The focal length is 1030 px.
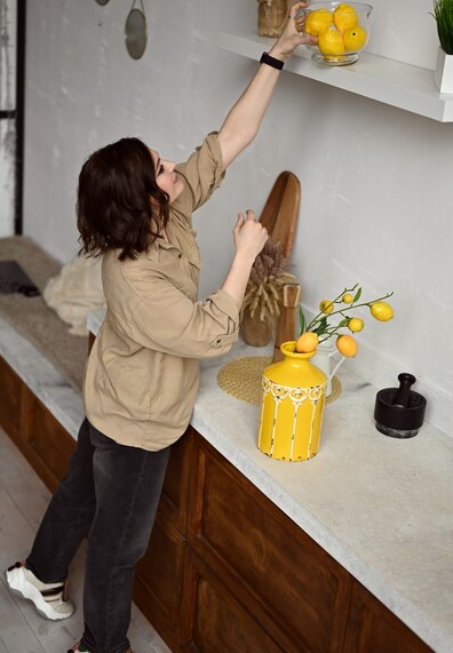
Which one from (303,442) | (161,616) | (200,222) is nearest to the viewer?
(303,442)

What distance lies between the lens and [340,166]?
248 centimetres

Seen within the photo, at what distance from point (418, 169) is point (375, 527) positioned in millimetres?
803

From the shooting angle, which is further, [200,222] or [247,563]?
[200,222]

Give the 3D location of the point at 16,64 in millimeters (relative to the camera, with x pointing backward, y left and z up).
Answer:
(-4055, 822, 1025)

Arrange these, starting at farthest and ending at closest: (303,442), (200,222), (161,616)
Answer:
(200,222)
(161,616)
(303,442)

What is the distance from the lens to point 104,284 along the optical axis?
215cm

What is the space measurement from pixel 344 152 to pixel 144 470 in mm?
884

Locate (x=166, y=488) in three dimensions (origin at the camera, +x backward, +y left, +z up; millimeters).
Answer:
(-2503, 146, -394)

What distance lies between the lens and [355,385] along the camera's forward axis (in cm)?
247

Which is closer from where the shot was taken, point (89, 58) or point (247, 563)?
point (247, 563)

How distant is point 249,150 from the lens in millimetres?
2803

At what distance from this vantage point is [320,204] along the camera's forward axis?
2.57m

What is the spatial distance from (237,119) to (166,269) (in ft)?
1.54

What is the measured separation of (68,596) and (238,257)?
1.20 metres

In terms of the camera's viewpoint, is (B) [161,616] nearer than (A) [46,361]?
Yes

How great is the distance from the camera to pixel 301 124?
2.59 m

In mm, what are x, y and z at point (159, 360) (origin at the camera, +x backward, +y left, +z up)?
(-2218, 144, -74)

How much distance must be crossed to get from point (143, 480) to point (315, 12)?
1075 millimetres

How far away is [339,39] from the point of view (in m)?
2.08

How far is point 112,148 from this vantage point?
6.73 feet

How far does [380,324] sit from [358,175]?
1.16ft

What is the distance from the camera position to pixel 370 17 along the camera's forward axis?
7.57 ft
